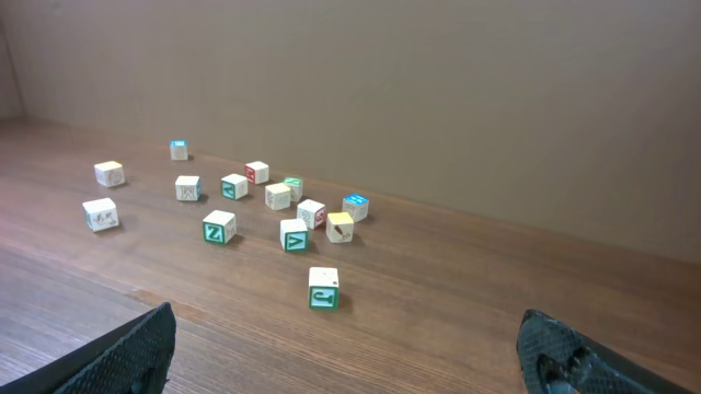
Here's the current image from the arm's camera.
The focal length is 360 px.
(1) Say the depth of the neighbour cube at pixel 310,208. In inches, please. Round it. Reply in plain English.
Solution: The depth of the neighbour cube at pixel 310,208 is 20in.
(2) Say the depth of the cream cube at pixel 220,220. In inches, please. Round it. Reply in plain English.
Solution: The depth of the cream cube at pixel 220,220 is 18in.
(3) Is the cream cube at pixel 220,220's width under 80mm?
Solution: yes
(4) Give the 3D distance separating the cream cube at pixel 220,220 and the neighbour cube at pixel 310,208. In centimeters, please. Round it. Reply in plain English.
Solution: The direct distance between the cream cube at pixel 220,220 and the neighbour cube at pixel 310,208 works out to 12cm.
